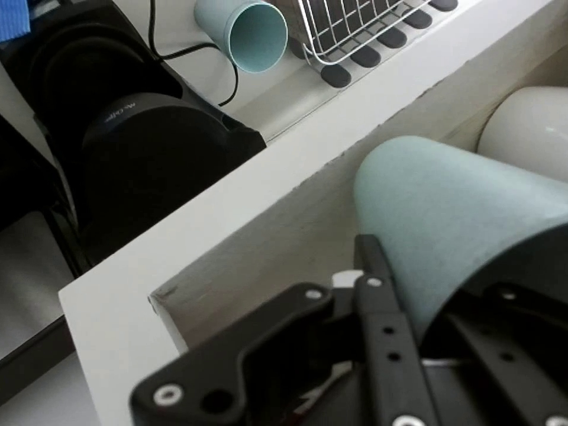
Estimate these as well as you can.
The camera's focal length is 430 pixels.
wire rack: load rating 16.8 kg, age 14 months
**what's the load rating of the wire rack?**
the wire rack is rated for a load of 16.8 kg.

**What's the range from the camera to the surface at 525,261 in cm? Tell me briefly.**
Estimated at 16.1 centimetres.

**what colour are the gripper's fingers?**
black

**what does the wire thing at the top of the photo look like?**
it's a white grid of crossing wires, like a basket or rack.

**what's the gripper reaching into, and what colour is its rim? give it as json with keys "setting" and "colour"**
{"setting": "an open box or bin", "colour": "white"}

